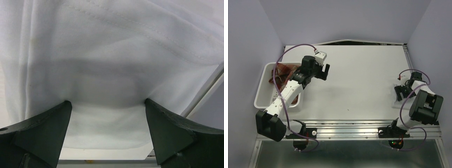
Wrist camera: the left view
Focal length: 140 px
gap fingertips the white skirt at x=112, y=52:
6 centimetres
